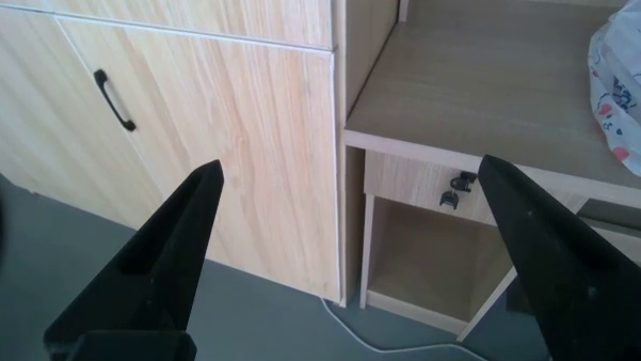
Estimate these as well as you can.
[request] Could you tell me how far apart point (228, 292) and point (29, 270) really are (m)?
[reply] About 0.669 meters.
[request] In this picture, how far from the camera is point (613, 127) (m)?
[reply] About 0.406 meters.
[request] Estimate the distance that separates point (529, 190) and point (585, 140). [m]
[reply] About 0.423 meters.
[request] What's the depth of point (585, 140) in this frame (m)?
[reply] About 0.431 meters.
